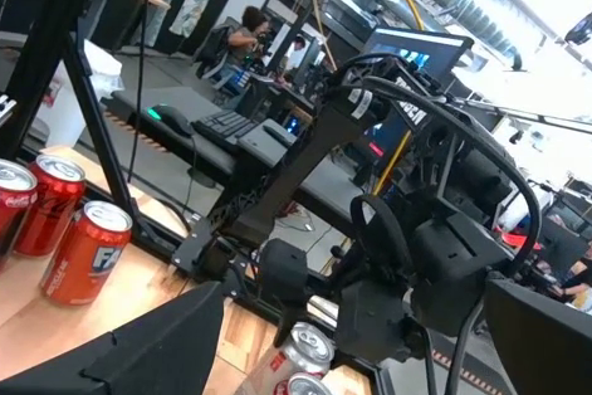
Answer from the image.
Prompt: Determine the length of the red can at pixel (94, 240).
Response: 0.127 m.

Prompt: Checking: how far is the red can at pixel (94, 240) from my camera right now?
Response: 0.449 m.

